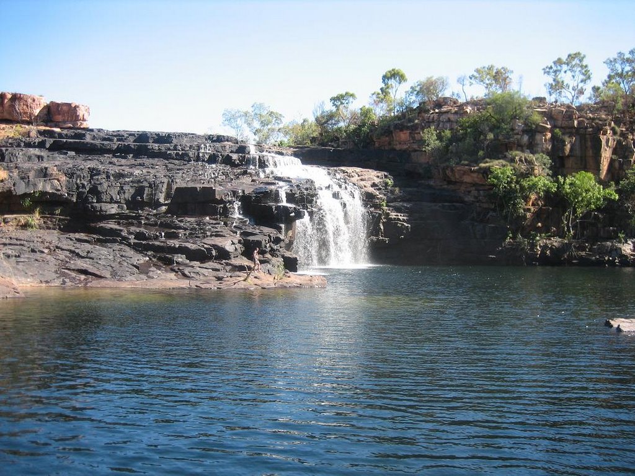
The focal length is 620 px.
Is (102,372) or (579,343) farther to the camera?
(579,343)

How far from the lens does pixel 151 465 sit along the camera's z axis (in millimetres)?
12086

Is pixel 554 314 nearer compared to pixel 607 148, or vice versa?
pixel 554 314

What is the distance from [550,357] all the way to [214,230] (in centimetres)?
2784

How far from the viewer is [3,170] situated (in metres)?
47.7

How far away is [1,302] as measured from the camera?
30922mm

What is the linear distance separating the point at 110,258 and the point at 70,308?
442 inches

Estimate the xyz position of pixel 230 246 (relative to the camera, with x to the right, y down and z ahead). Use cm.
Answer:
(-584, 56, 4188)

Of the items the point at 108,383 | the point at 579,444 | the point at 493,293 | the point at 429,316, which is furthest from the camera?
the point at 493,293

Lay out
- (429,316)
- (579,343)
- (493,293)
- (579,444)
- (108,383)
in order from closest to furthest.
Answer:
(579,444) → (108,383) → (579,343) → (429,316) → (493,293)

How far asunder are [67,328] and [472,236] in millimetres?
47055

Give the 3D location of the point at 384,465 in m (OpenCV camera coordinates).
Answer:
(1.31, 4.48, 12.21)

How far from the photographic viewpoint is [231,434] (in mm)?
13766

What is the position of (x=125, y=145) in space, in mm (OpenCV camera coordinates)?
(-18293, -8777, 59156)

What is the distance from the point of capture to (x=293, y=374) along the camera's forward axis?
18750mm

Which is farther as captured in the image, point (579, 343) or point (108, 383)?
point (579, 343)

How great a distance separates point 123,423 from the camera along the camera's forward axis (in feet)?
47.1

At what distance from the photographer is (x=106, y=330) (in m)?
24.6

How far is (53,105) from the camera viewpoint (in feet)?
228

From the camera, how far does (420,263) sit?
63.7 meters

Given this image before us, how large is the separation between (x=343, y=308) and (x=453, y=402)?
1548 centimetres

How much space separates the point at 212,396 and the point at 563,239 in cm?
5444

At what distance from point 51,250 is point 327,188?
28.2 meters
